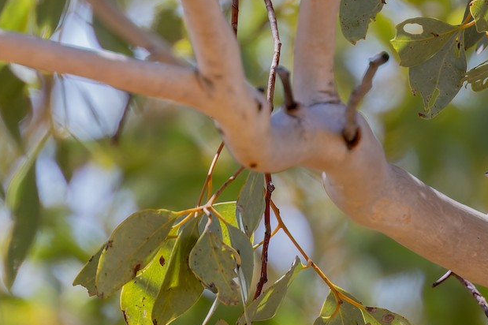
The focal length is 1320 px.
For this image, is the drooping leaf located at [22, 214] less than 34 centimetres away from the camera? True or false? false
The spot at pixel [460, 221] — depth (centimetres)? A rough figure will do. roughly 49 centimetres
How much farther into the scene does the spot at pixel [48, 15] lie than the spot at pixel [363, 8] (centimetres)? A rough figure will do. roughly 16 centimetres
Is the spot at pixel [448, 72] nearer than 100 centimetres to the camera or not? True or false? true
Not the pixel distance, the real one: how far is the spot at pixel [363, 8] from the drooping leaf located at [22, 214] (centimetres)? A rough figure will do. roughly 28 centimetres
